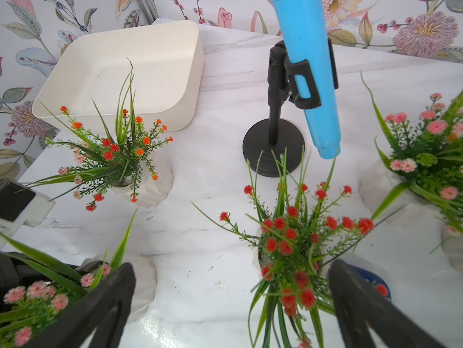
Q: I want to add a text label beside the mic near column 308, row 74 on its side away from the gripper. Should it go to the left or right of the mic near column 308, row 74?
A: right
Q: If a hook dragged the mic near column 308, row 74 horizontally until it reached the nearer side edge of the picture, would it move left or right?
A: right
